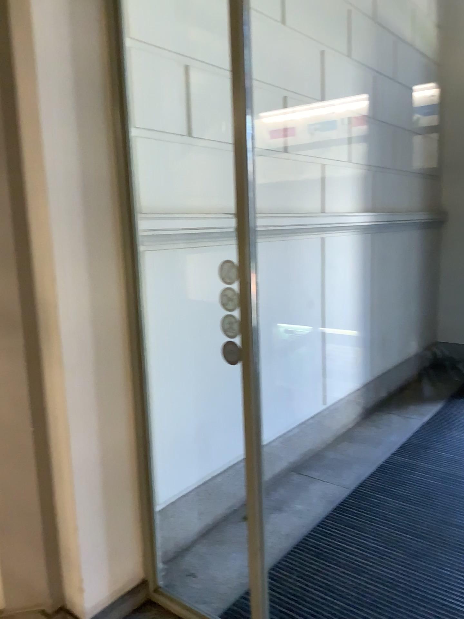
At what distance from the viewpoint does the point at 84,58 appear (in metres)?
2.05

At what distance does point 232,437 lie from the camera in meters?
3.24

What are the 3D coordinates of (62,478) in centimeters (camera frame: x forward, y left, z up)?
(219, 72, -75)

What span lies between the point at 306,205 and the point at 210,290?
4.05 ft

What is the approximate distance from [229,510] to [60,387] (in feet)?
5.09

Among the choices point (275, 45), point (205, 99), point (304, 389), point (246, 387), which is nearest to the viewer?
point (246, 387)

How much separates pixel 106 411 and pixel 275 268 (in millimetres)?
1613

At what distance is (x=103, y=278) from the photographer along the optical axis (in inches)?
87.5

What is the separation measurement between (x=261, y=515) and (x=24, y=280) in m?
1.35

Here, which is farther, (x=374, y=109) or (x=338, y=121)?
(x=374, y=109)

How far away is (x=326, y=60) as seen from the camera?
3930 mm

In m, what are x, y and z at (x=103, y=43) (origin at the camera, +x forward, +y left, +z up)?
(2.11, 0.52, 1.06)

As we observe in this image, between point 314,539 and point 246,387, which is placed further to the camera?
point 314,539

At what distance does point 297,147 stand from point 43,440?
2.51 meters

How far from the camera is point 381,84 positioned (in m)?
4.48

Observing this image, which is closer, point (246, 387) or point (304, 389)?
point (246, 387)

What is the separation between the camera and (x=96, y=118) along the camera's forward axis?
212cm

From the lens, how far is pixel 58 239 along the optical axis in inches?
81.4

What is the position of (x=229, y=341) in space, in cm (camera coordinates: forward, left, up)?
(206, 1, -15)

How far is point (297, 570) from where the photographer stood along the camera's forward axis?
104 inches

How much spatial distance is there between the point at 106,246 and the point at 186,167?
0.79 meters

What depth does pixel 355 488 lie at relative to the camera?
11.2 feet

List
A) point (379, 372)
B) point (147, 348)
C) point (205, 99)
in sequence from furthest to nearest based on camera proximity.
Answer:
1. point (379, 372)
2. point (205, 99)
3. point (147, 348)
